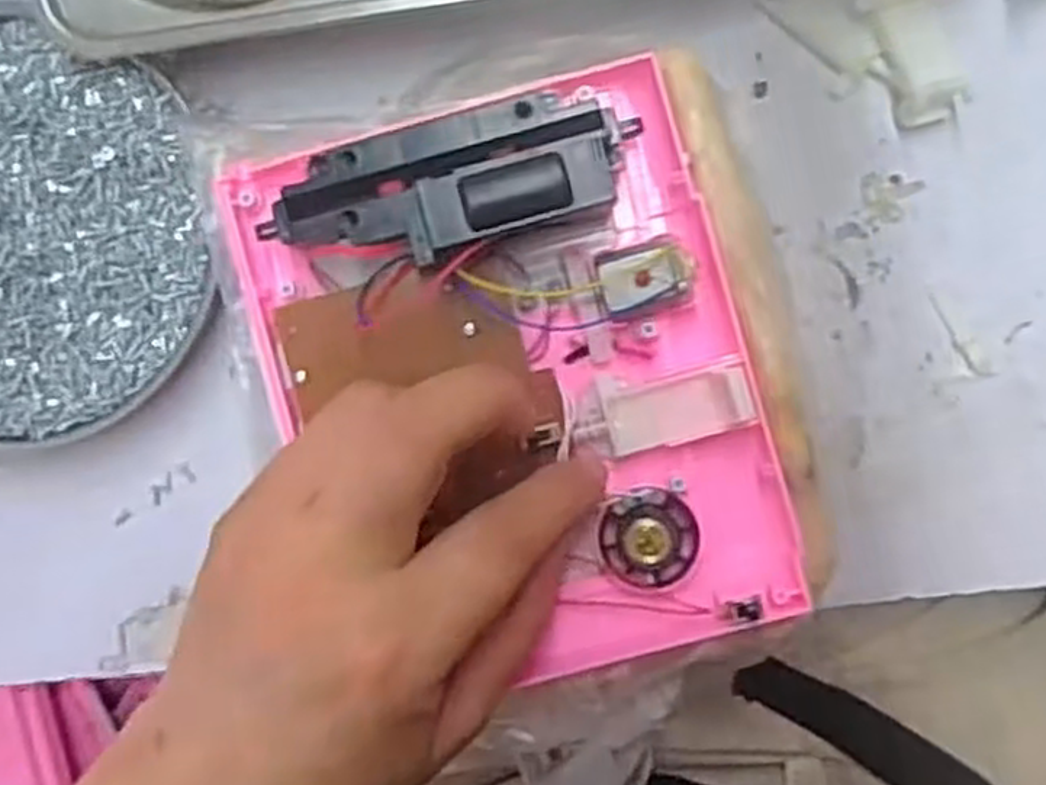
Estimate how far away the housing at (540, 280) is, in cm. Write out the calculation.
Edge pixels: (458, 107), (611, 667)
Physical size ≈ 16.2 cm
Size in the image = √((611 - 458)² + (667 - 107)²) = 581 px
Focal length ≈ 1050 px
Distance = focal length · physical size / size in the image = 1050 · 16.2 / 581 = 29.3 cm
